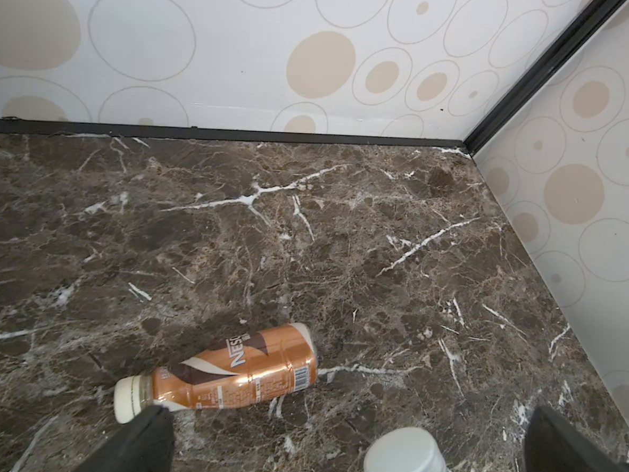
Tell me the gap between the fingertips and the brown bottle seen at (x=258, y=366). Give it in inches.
9.3 in.
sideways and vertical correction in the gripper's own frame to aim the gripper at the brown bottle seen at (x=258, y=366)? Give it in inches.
Left: 3.0 in, then down: 6.0 in.
